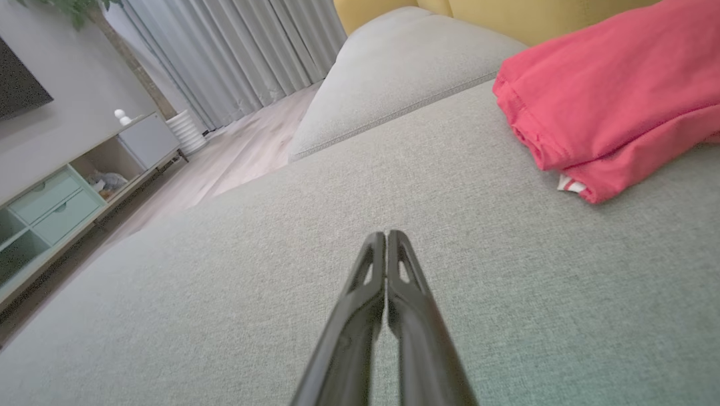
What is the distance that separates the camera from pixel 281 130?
2.502m

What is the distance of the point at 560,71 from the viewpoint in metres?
0.238

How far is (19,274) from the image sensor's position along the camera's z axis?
5.552 feet

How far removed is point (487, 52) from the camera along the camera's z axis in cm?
62.4

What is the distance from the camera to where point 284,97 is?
381.9cm

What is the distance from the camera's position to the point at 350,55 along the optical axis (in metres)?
1.308

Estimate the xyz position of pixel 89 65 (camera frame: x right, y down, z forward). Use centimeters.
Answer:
(-222.9, -112.8, 282.8)

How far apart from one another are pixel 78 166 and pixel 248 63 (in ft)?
6.342

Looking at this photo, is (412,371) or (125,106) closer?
(412,371)

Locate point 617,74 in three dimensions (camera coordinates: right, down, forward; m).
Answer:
(0.169, -0.085, 0.205)

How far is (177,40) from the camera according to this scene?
11.796 ft

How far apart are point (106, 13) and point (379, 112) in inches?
148.54

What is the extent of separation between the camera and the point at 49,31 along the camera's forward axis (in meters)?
2.612

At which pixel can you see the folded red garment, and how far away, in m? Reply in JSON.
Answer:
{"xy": [636, 89], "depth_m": 0.194}

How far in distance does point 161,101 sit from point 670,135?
12.341 feet

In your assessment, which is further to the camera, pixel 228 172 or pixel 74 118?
pixel 74 118

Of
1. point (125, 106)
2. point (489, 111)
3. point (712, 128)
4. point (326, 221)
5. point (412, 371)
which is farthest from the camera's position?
point (125, 106)

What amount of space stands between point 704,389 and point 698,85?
17.2 centimetres
